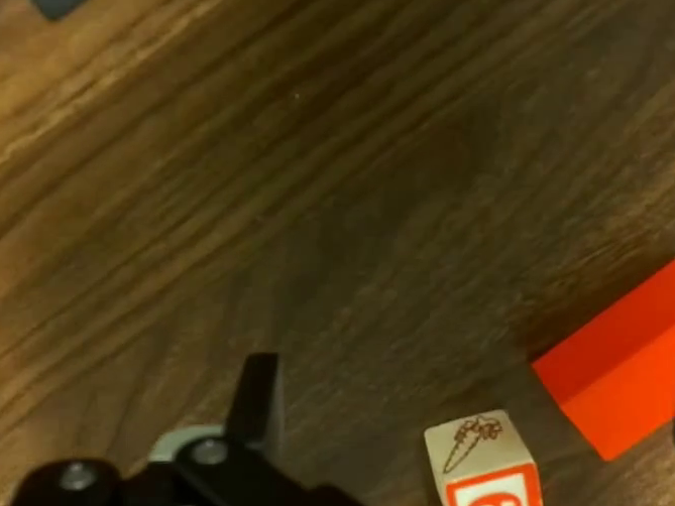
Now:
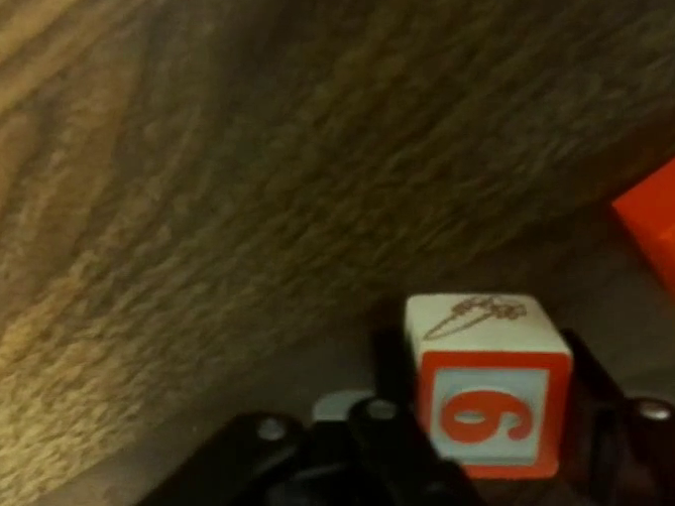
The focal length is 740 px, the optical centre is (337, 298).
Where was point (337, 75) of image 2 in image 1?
[355, 301]
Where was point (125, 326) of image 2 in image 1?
hidden
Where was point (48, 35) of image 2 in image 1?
[166, 291]
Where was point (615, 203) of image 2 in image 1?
[534, 365]
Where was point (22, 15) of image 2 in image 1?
[149, 280]
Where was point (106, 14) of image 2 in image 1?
[205, 276]
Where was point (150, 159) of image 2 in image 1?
[232, 357]
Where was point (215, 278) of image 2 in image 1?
hidden
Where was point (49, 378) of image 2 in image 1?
hidden
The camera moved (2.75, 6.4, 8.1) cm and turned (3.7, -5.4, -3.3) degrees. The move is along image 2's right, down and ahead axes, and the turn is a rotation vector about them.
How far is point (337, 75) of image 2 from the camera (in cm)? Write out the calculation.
In image 1: (355, 301)
Lens distortion: small
Corrected for the turn = (355, 301) rotated by (-3.7, 5.4, 3.3) degrees = (424, 352)
Disparity in y = 352 - 75 = 277 px
Pixels from centre = 352 - 298 = 54 px
Depth = (focal length * move down - pixels from centre * move ahead) / disparity = (740 * 6.4 - 54 * 8.1) / 277 = (4736 - 437.4) / 277 = 4298.6 / 277 = 15.5 cm
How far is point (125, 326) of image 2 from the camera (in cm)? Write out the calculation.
In image 1: hidden, so can't triangulate
Depth: about 17.5 cm
